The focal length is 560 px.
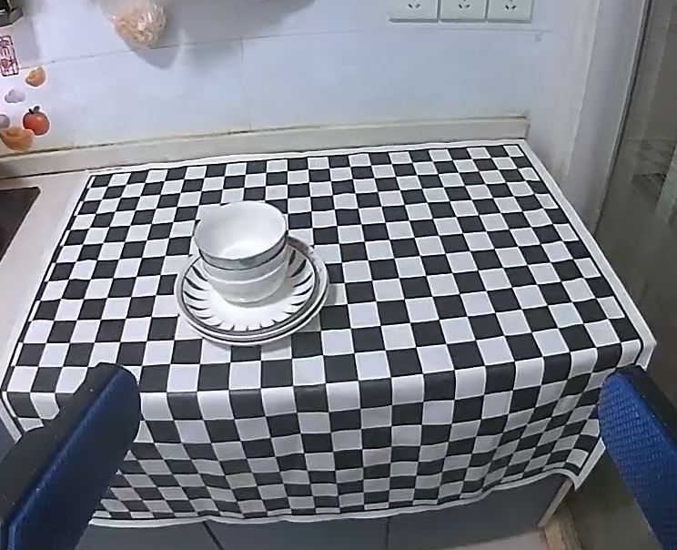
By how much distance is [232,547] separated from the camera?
102.1 centimetres

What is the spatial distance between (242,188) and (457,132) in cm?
42.3

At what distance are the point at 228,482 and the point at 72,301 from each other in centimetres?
33.7

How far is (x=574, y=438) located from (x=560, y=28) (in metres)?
0.718

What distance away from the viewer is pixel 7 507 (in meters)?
0.068

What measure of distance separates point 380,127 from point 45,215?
2.110 feet

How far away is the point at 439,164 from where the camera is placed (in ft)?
3.252

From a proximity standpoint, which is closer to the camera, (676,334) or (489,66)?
(676,334)

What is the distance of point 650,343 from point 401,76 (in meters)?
0.621

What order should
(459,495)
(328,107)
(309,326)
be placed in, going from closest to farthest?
1. (309,326)
2. (459,495)
3. (328,107)

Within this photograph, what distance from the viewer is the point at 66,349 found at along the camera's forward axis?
2.241 ft

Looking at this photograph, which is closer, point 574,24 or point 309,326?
point 309,326

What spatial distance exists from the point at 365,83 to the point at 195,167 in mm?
348

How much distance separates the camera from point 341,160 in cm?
100.6

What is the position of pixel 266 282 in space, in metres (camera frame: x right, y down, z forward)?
(-0.088, 0.010, 0.679)

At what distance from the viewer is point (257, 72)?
936 millimetres

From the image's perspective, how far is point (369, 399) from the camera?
652 millimetres

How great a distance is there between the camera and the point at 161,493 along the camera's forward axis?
0.766 metres

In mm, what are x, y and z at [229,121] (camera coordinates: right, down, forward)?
(-203, -279, 998)

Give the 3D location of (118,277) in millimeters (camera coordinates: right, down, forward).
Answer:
(-324, 9, 786)

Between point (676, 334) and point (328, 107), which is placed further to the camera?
point (328, 107)

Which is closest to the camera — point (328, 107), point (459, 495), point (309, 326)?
point (309, 326)

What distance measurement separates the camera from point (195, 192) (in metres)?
0.944
